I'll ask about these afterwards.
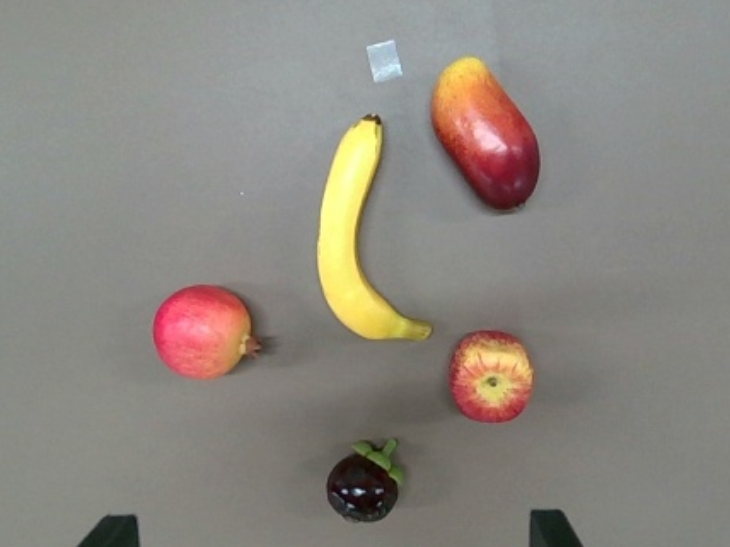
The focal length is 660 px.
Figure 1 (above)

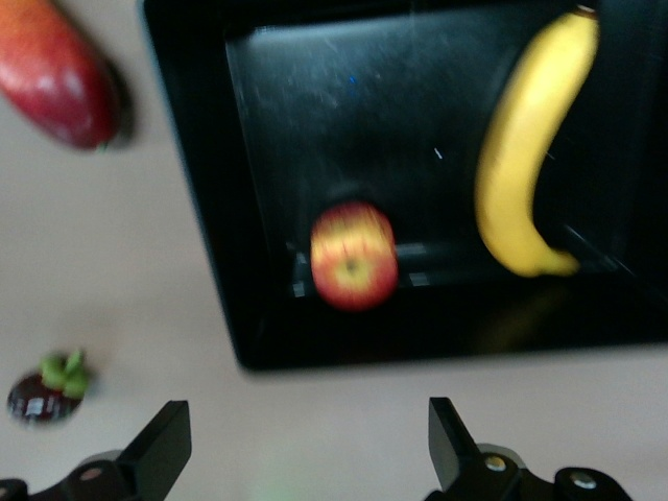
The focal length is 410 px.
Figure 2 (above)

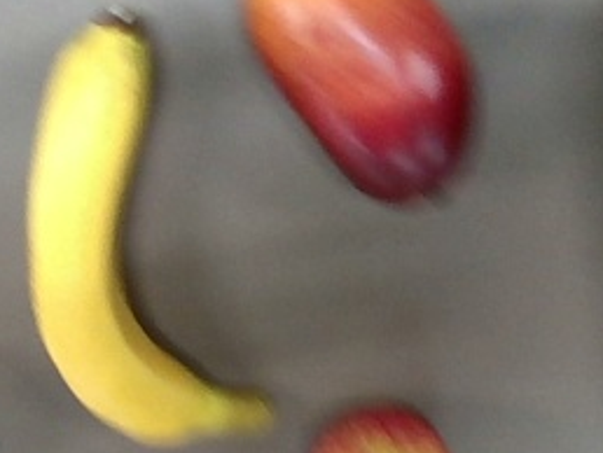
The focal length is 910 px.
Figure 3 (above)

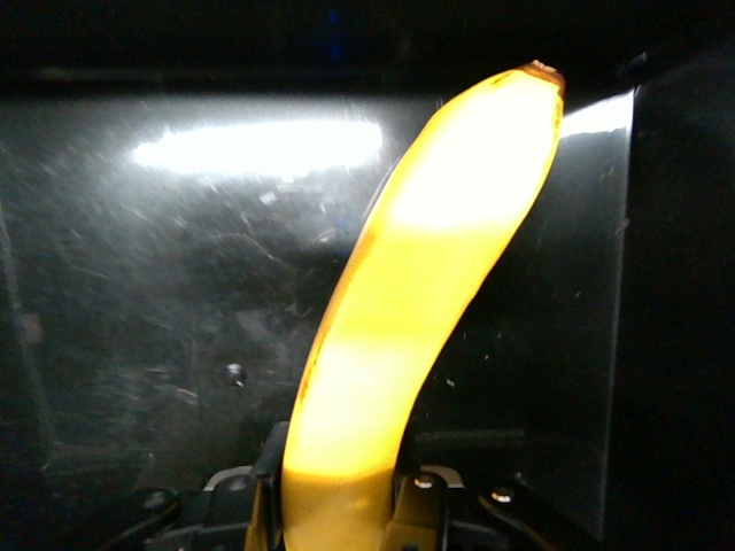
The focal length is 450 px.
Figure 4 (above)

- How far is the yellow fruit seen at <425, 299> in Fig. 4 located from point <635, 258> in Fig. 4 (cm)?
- 10.1 cm
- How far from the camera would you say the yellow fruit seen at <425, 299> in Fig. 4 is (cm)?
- 11.1 cm
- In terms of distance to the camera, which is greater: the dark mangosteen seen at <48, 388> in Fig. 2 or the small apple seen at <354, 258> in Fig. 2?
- the dark mangosteen
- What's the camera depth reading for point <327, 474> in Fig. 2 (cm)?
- 48.0 cm
